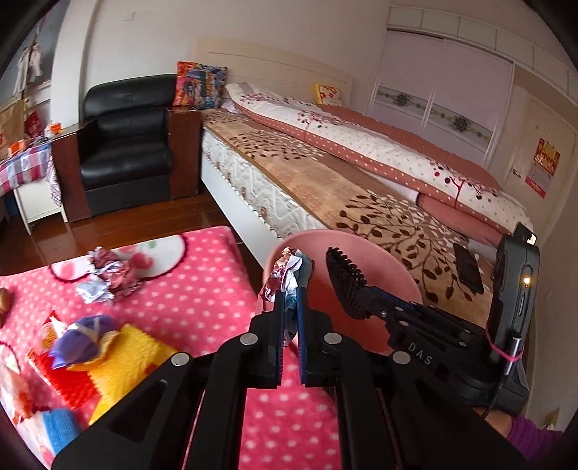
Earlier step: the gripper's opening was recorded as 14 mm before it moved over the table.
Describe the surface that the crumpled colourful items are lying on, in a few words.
a pink cloth with white dots
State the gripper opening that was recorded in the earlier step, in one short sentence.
The recorded gripper opening was 14 mm.
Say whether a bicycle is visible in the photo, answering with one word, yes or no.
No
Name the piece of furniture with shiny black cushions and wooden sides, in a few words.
an armchair
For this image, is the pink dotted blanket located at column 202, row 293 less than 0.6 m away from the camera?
Yes
